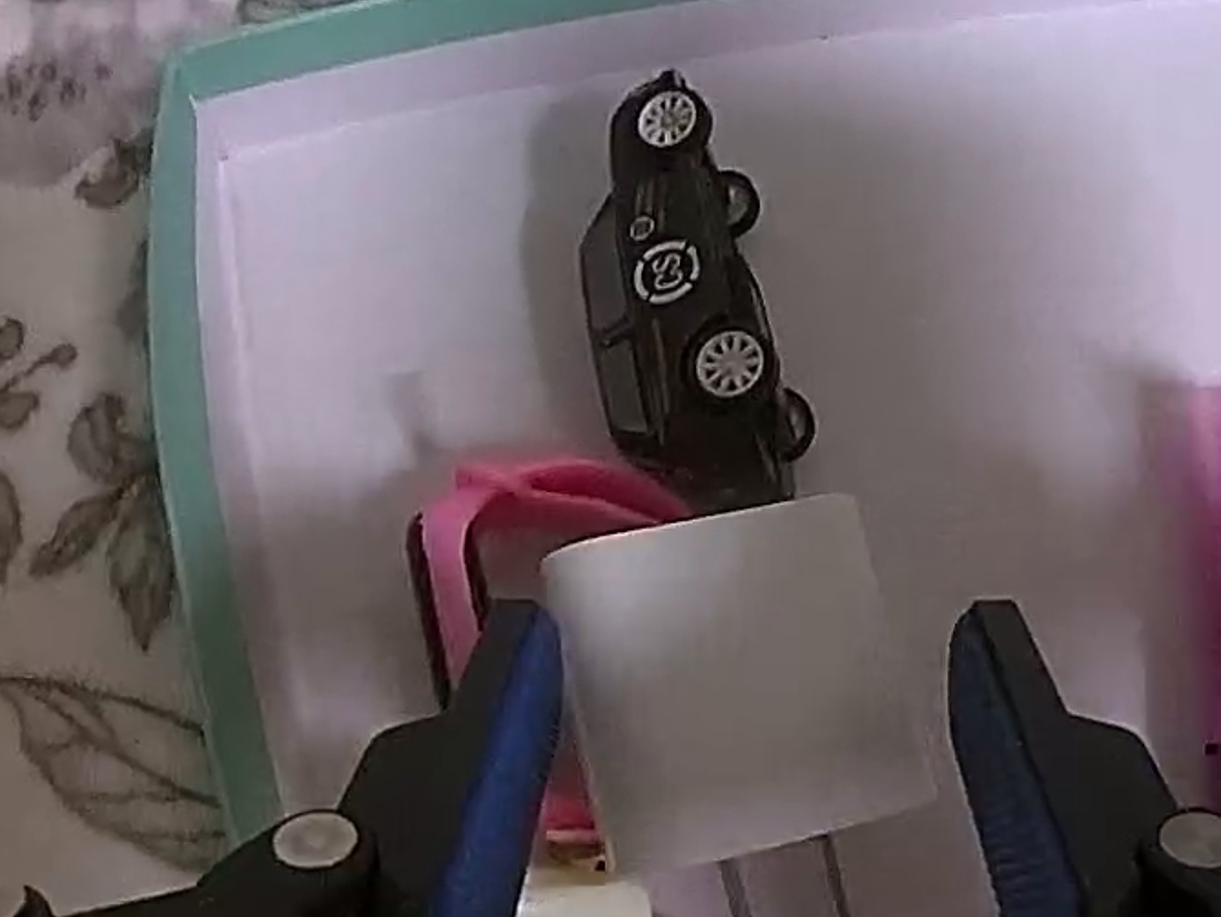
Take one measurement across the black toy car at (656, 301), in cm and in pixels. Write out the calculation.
Actual span ≈ 2.6 cm
Opposite edges: (588, 318), (753, 278)
Apparent span = √((753 − 588)² + (318 − 278)²) = 170 px
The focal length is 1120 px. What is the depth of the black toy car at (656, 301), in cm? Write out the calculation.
Distance = focal length × actual span / apparent span = 1120 × 2.6 / 170 = 17.1 cm
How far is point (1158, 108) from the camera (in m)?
0.238
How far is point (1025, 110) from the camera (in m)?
0.231
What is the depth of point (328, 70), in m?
0.189
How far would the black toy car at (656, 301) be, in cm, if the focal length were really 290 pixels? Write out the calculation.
Distance = focal length × actual span / apparent span = 290 × 2.6 / 170 = 4.4 cm
